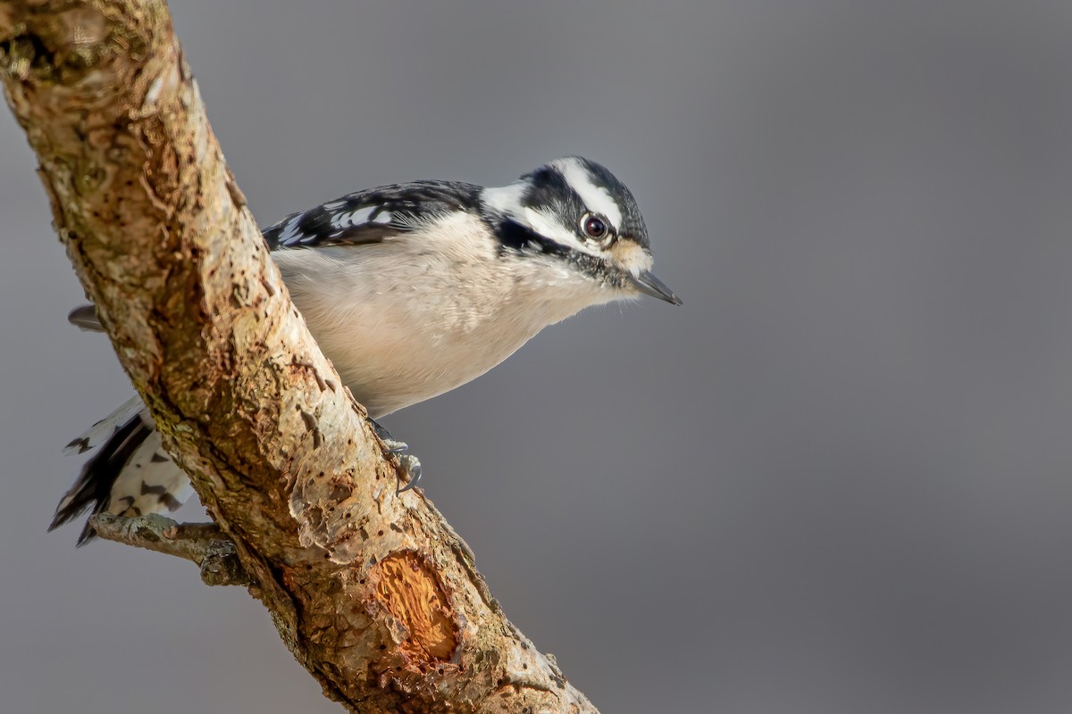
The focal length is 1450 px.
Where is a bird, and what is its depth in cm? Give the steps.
Pixel: (409, 302)
Edge pixels: (54, 516), (628, 195)
Size in pixels = sqrt((628 - 54)^2 + (516 - 195)^2) = 658 px
True size: about 15.0 cm
Distance = focal length * true size / size in pixels = 1450 * 15.0 / 658 = 33.1 cm
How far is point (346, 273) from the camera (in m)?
0.319
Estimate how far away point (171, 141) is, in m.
0.214
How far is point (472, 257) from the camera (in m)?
0.322
